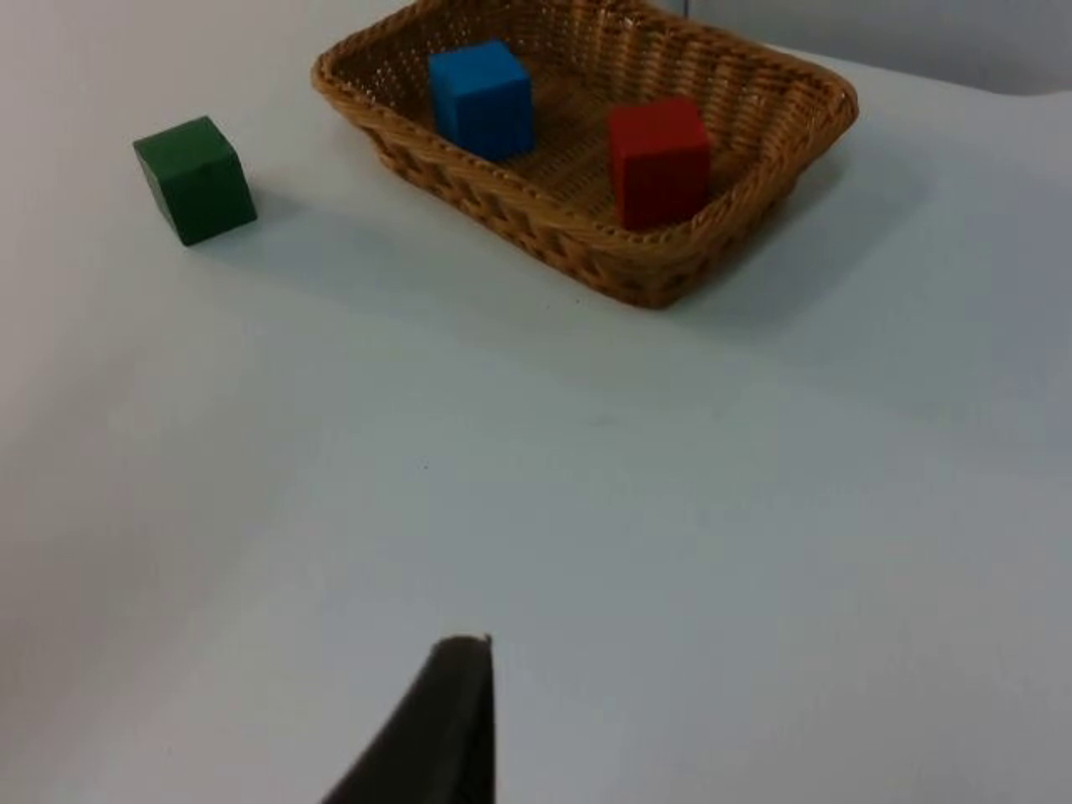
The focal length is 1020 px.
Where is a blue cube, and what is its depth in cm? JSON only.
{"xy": [481, 87], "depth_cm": 60.5}
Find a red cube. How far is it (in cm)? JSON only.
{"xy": [660, 143], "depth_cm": 55.6}
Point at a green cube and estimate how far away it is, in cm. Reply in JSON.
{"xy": [191, 166], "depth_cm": 59.3}
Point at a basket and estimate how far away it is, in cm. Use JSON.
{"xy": [776, 109], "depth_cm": 60.6}
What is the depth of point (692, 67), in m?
0.635
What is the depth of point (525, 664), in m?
0.426
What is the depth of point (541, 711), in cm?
41.2
